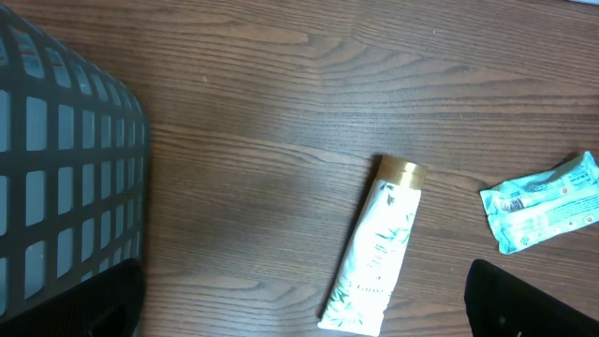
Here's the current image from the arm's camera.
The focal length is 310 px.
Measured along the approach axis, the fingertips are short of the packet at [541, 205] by 23 centimeters.
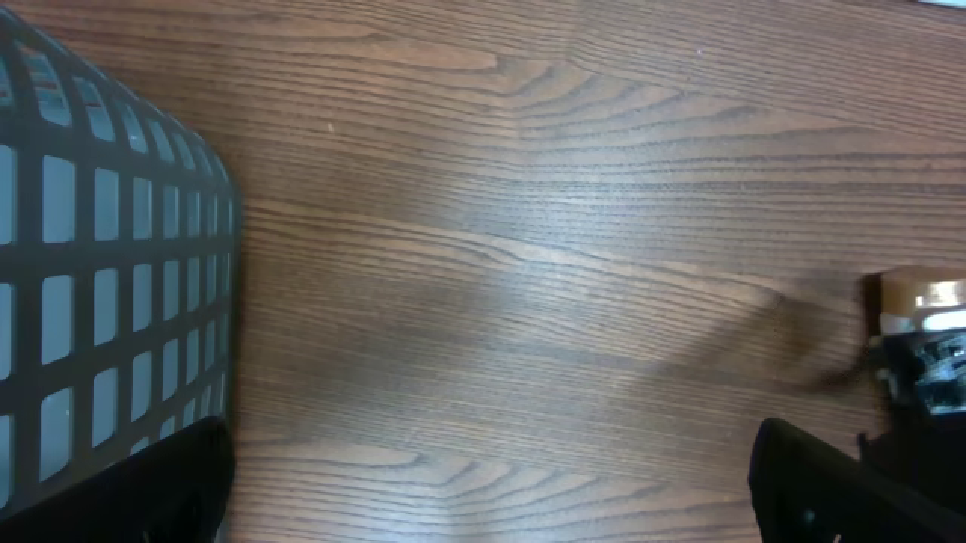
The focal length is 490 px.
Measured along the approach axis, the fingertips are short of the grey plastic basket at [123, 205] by 10 centimeters.
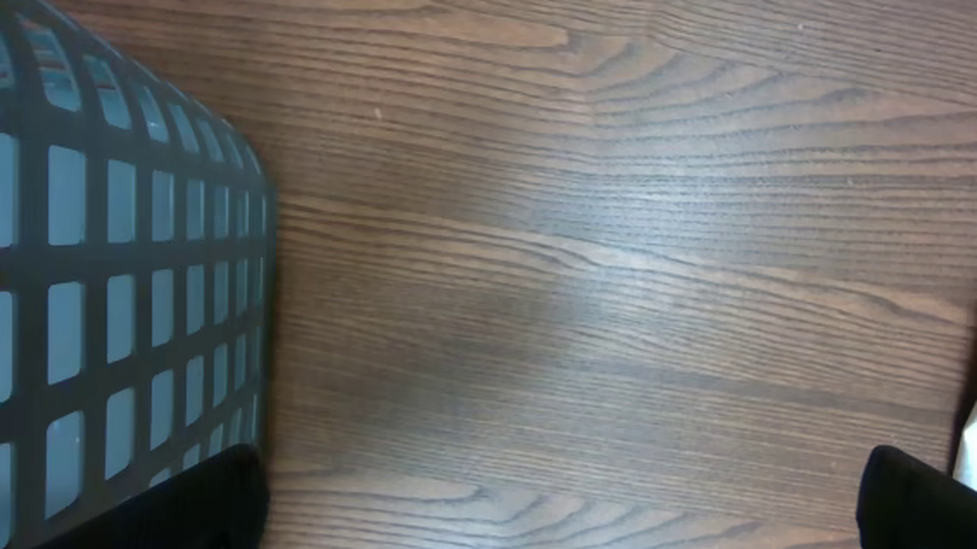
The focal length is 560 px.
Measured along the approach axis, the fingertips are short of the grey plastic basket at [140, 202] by 10 centimeters.
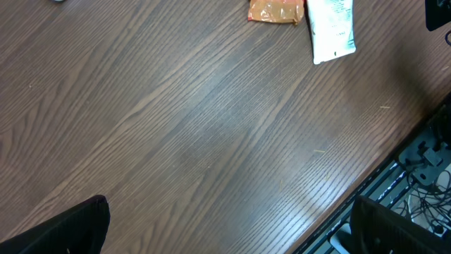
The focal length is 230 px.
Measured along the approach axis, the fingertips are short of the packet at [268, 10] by 35 centimeters.
